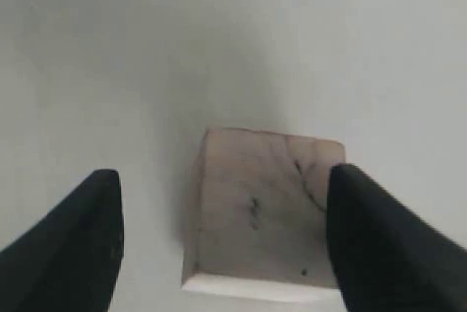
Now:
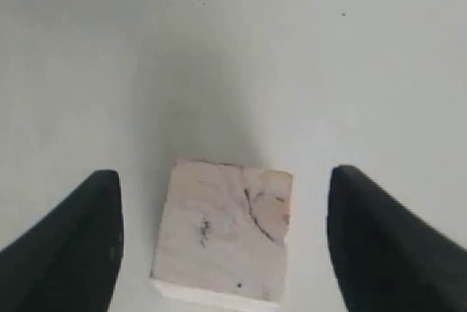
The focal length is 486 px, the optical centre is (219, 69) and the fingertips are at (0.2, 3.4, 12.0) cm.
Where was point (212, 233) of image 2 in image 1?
[263, 212]
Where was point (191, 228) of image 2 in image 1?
[238, 207]
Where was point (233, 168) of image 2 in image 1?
[278, 137]
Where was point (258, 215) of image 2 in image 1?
[313, 190]
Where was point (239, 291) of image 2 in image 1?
[305, 280]
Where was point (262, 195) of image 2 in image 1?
[315, 167]
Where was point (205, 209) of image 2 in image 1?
[251, 185]
